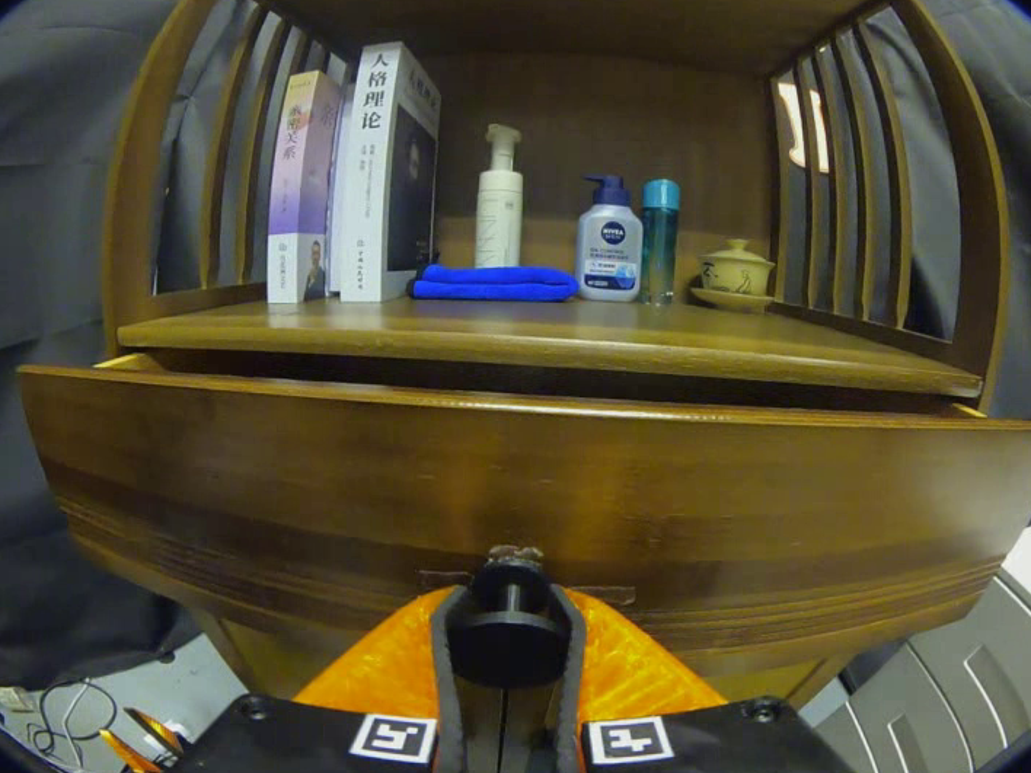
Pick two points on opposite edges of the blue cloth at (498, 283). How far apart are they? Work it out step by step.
Real size ≈ 13.4 cm
Edge pixels: (413, 281), (577, 286)
Size in the image = √((577 - 413)² + (286 - 281)²) = 164 px
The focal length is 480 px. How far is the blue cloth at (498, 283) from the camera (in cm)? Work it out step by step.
Depth = focal length × real size / size in the image = 480 × 13.4 / 164 = 39.2 cm
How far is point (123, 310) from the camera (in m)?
0.225
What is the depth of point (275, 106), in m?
0.319
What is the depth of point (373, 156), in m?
0.309
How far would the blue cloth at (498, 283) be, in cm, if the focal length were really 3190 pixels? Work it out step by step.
Depth = focal length × real size / size in the image = 3190 × 13.4 / 164 = 260.6 cm
